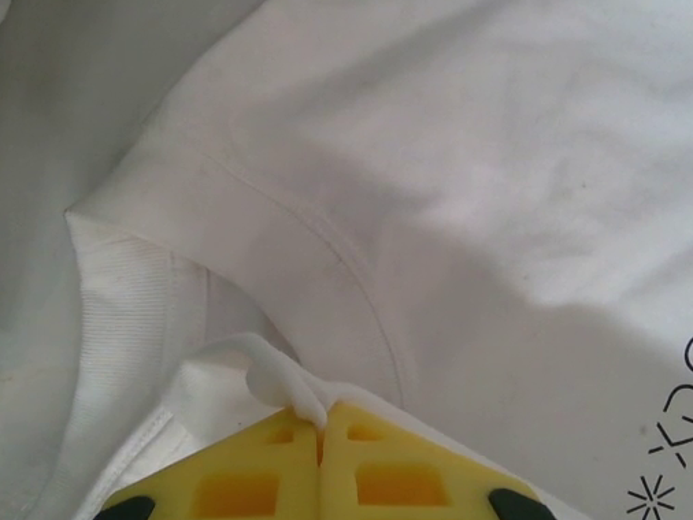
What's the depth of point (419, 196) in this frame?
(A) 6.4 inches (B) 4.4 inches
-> (A)
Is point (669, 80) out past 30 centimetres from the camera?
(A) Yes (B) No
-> (B)
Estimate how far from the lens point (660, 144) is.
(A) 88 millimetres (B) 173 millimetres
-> (B)
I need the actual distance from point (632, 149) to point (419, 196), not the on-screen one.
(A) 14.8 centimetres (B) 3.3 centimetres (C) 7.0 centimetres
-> (C)
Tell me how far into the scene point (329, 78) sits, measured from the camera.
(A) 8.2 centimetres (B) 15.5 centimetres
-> (B)
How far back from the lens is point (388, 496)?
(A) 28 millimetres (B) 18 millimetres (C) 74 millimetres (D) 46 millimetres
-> (C)
